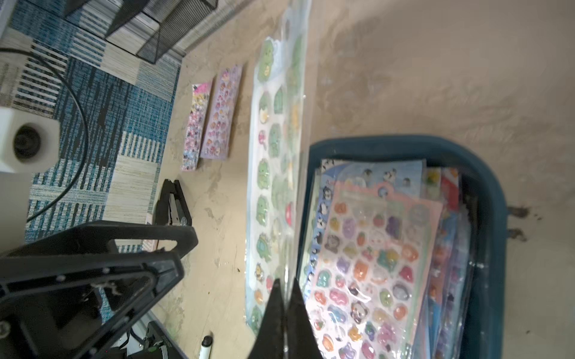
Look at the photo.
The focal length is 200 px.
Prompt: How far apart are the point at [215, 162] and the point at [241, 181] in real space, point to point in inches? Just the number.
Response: 4.1

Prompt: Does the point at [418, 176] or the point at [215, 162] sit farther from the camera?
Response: point at [215, 162]

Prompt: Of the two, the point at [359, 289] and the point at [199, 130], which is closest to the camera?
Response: point at [359, 289]

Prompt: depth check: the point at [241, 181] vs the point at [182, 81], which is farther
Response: point at [182, 81]

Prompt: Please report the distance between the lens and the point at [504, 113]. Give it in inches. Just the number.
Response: 6.7

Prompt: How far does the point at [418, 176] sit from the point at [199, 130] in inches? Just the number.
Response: 19.3

